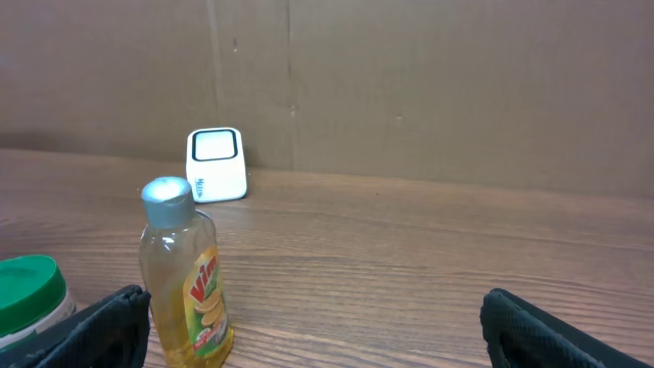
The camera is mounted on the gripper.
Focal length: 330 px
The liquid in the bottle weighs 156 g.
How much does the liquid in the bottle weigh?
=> The liquid in the bottle weighs 156 g.
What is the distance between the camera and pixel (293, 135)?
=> 63.2 centimetres.
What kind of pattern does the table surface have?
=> Streaky wood grain
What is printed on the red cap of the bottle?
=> The bottle's cap is bluish-grey, not red.
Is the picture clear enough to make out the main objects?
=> Yes, the objects are reasonably clear, though the image is a little soft.
